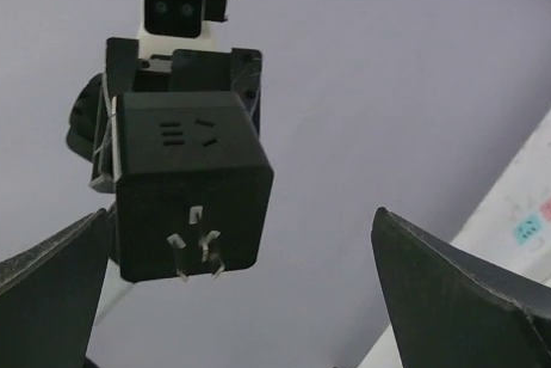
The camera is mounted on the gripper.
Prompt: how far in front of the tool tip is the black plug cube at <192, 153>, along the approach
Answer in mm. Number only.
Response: 33

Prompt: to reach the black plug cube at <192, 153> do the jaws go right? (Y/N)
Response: N

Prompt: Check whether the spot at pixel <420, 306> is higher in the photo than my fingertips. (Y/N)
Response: N

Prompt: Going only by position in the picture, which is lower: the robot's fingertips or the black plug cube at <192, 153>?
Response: the robot's fingertips

